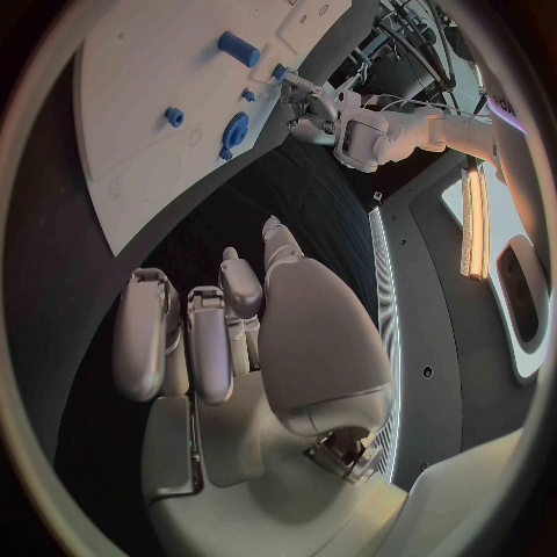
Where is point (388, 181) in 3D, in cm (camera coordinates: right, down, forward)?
(212.7, -145.5, 225.8)

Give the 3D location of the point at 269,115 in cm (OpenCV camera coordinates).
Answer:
(-1.2, -35.1, 33.4)

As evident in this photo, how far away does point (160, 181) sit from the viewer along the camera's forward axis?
157 mm

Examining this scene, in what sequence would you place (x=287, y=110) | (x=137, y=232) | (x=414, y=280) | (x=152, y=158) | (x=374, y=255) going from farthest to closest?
(x=374, y=255) > (x=414, y=280) > (x=287, y=110) > (x=137, y=232) > (x=152, y=158)

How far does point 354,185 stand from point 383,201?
2.183 feet

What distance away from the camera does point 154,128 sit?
94mm

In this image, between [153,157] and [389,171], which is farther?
[389,171]

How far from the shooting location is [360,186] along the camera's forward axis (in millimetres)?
2539

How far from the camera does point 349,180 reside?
254.4 cm

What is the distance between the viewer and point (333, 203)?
1.648 meters

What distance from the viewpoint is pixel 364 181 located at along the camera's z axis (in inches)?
96.85

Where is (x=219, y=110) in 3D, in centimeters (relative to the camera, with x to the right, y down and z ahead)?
(-7.5, -18.7, 16.3)

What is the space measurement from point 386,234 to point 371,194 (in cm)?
90.8

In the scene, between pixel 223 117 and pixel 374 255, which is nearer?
pixel 223 117

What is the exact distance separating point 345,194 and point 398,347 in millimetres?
1805

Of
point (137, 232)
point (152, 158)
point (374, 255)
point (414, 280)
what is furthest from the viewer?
point (374, 255)

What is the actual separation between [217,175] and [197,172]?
0.389 ft

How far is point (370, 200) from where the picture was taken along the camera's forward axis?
8.631ft

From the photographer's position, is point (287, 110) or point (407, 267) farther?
point (407, 267)

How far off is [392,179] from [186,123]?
335.6cm

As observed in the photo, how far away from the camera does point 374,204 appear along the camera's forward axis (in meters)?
2.665

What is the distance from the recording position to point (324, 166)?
193.0 centimetres

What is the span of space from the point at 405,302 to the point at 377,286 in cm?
45.0
